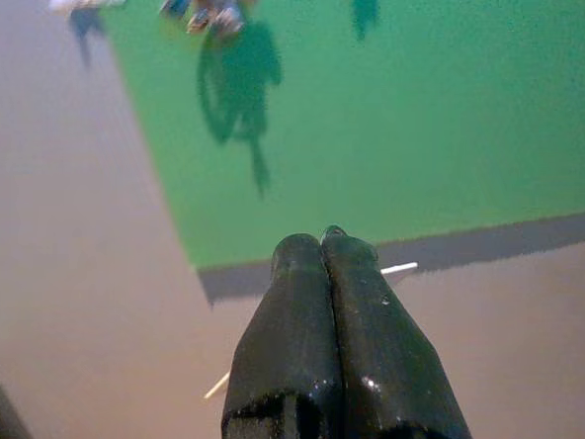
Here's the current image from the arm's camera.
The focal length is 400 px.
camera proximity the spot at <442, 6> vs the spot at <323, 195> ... the spot at <442, 6>
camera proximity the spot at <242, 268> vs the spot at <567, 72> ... the spot at <567, 72>
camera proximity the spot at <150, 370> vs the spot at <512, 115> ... the spot at <512, 115>
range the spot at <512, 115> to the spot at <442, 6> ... 4.3 in
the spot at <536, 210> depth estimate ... 15.4 in
